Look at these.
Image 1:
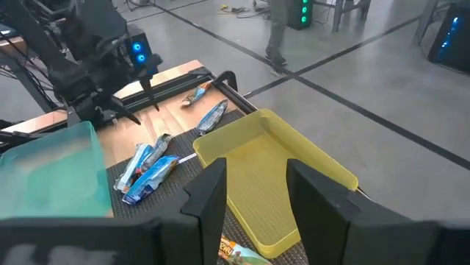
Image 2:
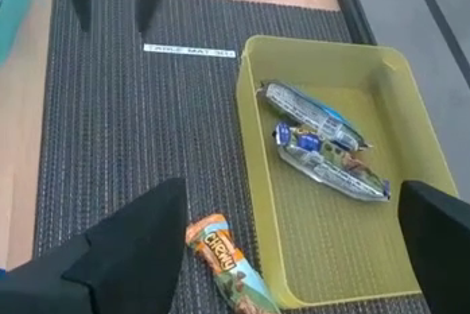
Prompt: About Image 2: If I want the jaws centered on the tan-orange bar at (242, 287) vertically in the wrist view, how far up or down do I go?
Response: 18.2 cm down

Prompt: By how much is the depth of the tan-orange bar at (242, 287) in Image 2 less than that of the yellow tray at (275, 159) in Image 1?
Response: 15.3 cm

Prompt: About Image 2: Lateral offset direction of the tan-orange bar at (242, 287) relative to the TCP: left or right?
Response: left

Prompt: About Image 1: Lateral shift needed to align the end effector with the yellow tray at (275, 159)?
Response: 7.5 cm right

